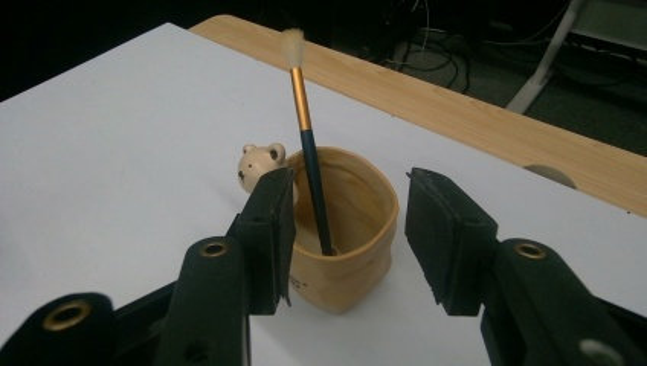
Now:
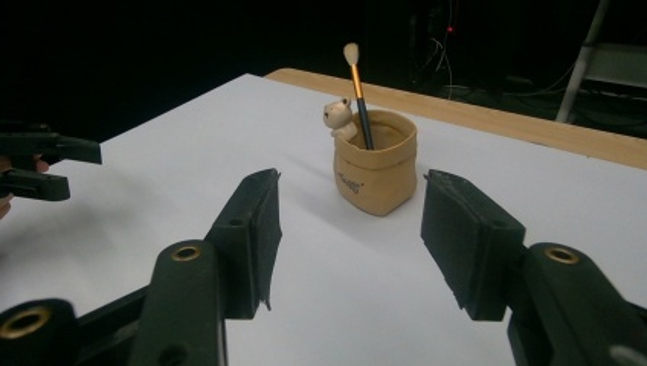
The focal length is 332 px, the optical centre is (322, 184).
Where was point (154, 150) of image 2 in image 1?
[15, 151]
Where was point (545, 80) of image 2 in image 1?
[527, 28]
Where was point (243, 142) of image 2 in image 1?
[147, 146]
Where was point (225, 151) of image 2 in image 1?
[119, 161]
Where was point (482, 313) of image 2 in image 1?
on the gripper
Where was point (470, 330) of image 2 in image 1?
out of view
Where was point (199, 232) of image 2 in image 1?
hidden
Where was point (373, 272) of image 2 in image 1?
out of view
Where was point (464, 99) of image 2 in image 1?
[440, 46]
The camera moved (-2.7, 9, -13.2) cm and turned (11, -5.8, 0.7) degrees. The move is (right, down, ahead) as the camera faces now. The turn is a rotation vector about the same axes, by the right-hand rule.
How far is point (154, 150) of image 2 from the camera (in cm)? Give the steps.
Same point in image 1: (15, 151)
Lens distortion: small
Corrected for the turn = (15, 151) rotated by (-11, 5.8, -0.7) degrees = (72, 218)
Shift in x = 72 - 154 = -82 px
Pixels from centre = 72 - 322 = -250 px
Depth = (focal length * move right - pixels from centre * move ahead) / shift = (332 * (-2.7) - (-250) * (-13.2)) / (-82) = (-896.4 - 3300) / (-82) = -4196.4 / (-82) = 51.2 cm
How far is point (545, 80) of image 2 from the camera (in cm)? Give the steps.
Same point in image 1: (527, 28)
Lens distortion: small
Corrected for the turn = (527, 28) rotated by (-11, 5.8, -0.7) degrees = (558, 90)
Shift in x = 558 - 545 = 13 px
Pixels from centre = 558 - 322 = 236 px
Depth = (focal length * move right - pixels from centre * move ahead) / shift = (332 * (-2.7) - 236 * (-13.2)) / 13 = (-896.4 - (-3115.2)) / 13 = 2218.8 / 13 = 170.7 cm
